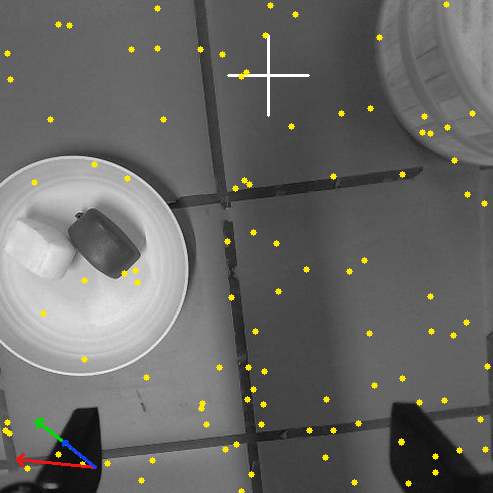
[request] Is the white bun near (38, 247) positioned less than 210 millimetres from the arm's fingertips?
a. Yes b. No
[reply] b.
